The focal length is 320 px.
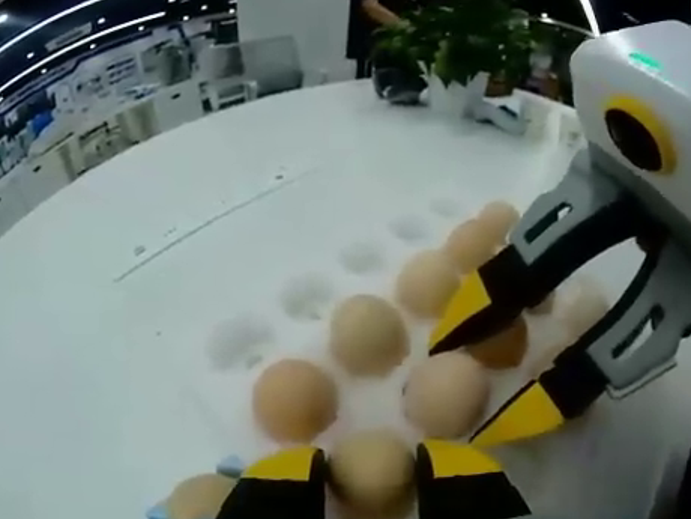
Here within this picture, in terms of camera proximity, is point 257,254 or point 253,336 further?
point 257,254

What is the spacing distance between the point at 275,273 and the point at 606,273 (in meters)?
0.333

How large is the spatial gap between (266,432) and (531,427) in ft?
0.381

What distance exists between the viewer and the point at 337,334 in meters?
0.160

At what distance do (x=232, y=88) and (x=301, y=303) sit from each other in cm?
264.9

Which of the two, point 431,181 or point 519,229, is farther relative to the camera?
point 431,181

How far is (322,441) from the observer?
0.128 m

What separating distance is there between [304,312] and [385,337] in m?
0.058

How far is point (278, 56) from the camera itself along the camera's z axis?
7.266ft

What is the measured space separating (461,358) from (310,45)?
9.346 ft

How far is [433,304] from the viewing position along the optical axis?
0.600 feet

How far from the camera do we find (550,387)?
0.314 ft

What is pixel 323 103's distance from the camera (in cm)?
79.0

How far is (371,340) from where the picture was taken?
0.514 feet

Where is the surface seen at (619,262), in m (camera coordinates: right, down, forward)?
(0.313, -0.008, 0.266)

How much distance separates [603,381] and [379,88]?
0.896 m

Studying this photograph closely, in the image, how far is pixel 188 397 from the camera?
0.584 ft

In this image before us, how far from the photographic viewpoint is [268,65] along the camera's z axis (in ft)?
7.205

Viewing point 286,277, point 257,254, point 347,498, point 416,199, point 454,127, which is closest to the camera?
point 347,498

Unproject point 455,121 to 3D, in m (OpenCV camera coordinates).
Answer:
(0.242, -0.320, 0.646)

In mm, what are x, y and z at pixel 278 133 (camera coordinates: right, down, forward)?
(-132, -249, 584)

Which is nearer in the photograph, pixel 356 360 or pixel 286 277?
pixel 356 360

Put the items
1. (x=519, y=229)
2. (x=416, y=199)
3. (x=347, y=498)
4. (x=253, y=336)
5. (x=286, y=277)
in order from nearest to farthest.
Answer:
(x=347, y=498)
(x=519, y=229)
(x=253, y=336)
(x=286, y=277)
(x=416, y=199)
